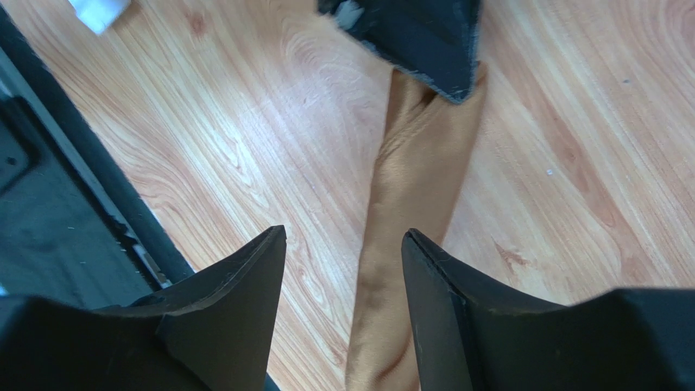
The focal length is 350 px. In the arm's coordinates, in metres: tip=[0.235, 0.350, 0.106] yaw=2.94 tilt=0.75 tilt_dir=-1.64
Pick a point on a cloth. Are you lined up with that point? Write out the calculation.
Cloth: pixel (423, 158)
Going straight down, the gripper lands at: (360, 200)
Error right in the picture ≈ 0.040 m
Error up in the picture ≈ 0.030 m
Picture right, in the arm's axes = (cos(yaw), sin(yaw)) = (cos(2.94), sin(2.94)) = (-0.980, 0.200)
Picture up, in the arm's axes = (-sin(yaw), cos(yaw)) = (-0.200, -0.980)
Move = error right * picture right + error up * picture up = 0.040 * (-0.980, 0.200) + 0.030 * (-0.200, -0.980) = (-0.045, -0.021) m
Target = tip + move = (0.235, 0.350) + (-0.045, -0.021) = (0.190, 0.329) m
Distance to move = sqrt((-0.045)^2 + (-0.021)^2) = 0.050 m
Lined up (within 0.02 m)? 0.050 >= 0.02, so no
